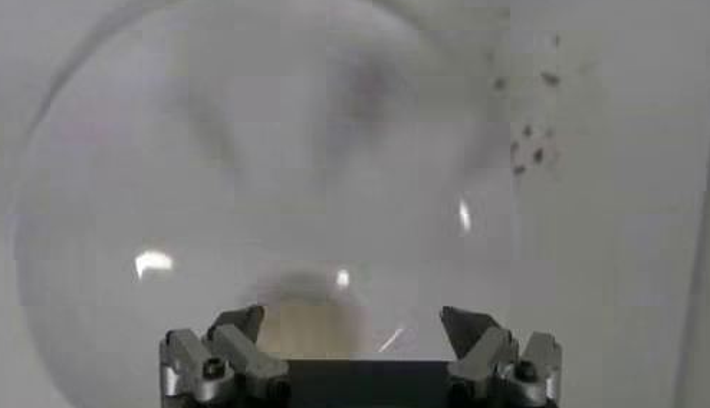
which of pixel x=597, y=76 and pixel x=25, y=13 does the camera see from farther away pixel x=597, y=76
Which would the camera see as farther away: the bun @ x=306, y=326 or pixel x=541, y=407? the bun @ x=306, y=326
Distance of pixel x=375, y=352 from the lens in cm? 33.8 cm
